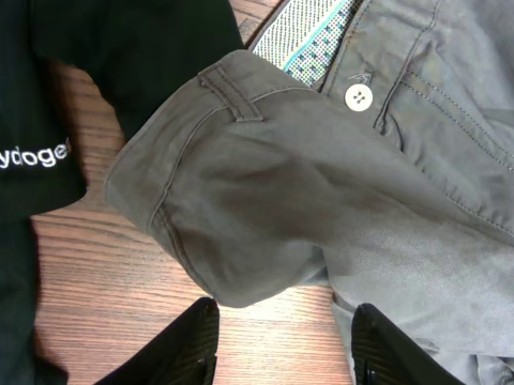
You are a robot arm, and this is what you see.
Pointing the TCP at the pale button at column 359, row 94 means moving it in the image up.
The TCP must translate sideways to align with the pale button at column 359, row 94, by 4.1 centimetres right.
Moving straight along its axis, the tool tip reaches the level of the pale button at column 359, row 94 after 13.6 centimetres.
